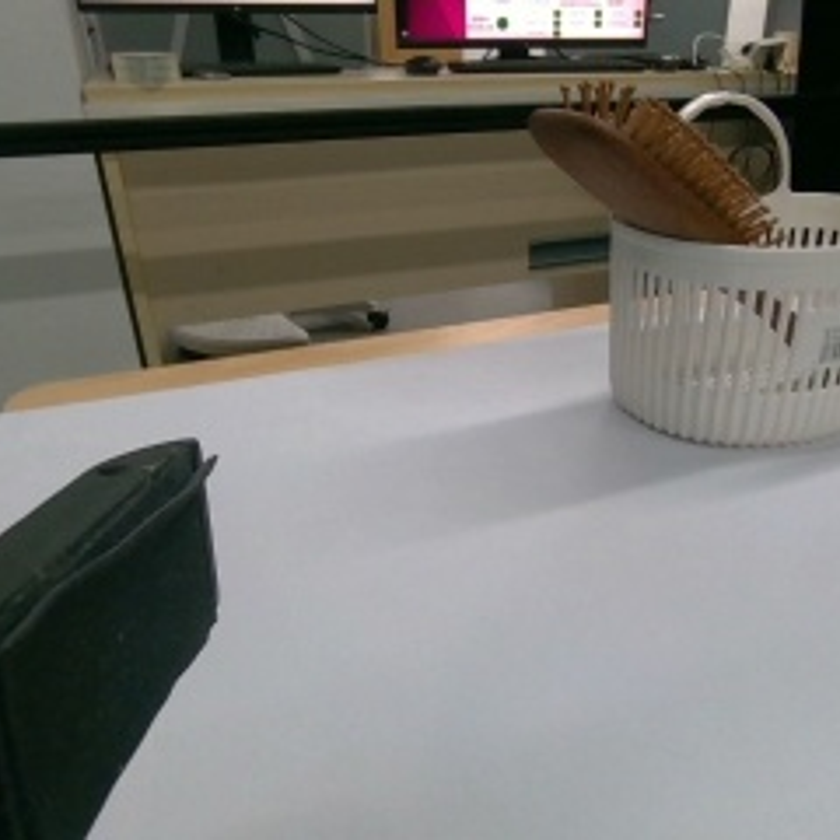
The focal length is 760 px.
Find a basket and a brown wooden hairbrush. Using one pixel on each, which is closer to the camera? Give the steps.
Basket: pixel (754, 330), depth ≈ 34.3 cm
Brown wooden hairbrush: pixel (621, 141), depth ≈ 29.7 cm
Depths: 29.7 < 34.3
Answer: brown wooden hairbrush
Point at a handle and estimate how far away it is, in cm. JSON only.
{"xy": [733, 99], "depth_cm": 39.9}
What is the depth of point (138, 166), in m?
1.289
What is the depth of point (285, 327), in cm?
203.6
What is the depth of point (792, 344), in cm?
34.7
